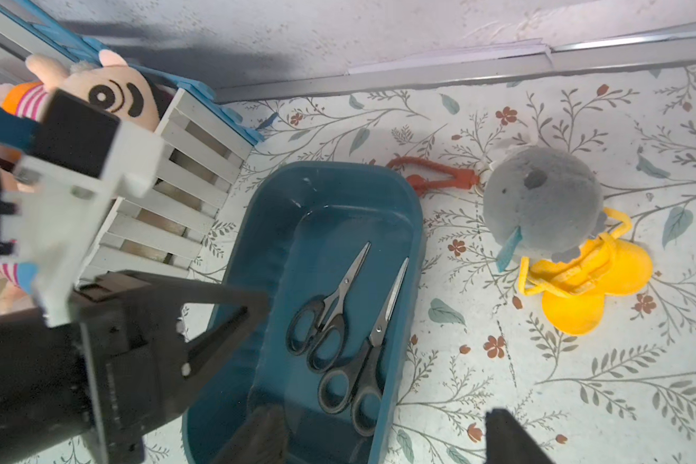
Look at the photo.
With respect to the gripper tips, the lateral displacement of the dark blue scissors at column 330, row 319 is 4.9 centimetres to the left.
To grasp the grey plush toy, the jaws have to slide right.
